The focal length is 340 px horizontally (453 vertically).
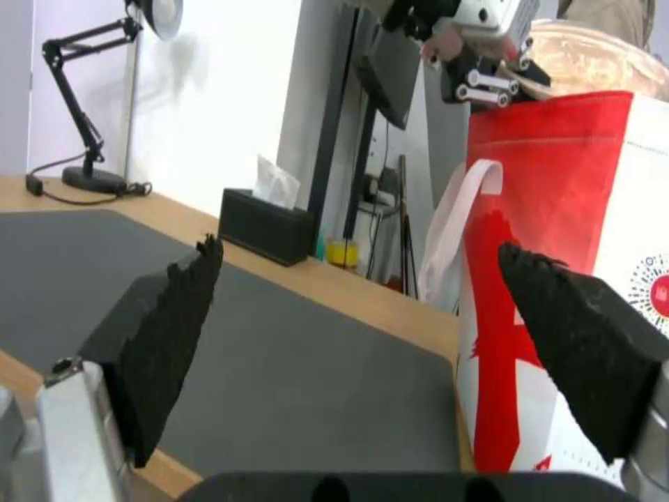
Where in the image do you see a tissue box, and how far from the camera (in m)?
[264,226], 0.876 m

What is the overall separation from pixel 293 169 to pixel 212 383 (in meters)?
0.75

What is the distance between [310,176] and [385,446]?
0.89 metres

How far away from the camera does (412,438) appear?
41.1 centimetres

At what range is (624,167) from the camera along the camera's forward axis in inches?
8.81

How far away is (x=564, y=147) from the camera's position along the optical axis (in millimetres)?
248

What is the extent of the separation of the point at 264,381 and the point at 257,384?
0.01m

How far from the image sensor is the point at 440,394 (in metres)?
0.51

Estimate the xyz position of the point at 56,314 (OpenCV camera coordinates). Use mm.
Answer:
(-328, 56, 390)

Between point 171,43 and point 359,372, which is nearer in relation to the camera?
point 359,372

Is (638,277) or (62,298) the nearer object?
(638,277)

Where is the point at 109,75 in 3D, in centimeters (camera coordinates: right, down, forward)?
(-72.8, -42.1, 106.8)

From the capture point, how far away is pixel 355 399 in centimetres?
43.8

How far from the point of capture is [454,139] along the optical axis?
68.84 inches

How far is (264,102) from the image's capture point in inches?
36.97

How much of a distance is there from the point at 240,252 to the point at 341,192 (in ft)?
2.40

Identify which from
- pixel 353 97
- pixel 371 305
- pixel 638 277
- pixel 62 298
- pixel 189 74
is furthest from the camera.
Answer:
pixel 353 97

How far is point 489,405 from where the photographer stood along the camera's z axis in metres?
0.31
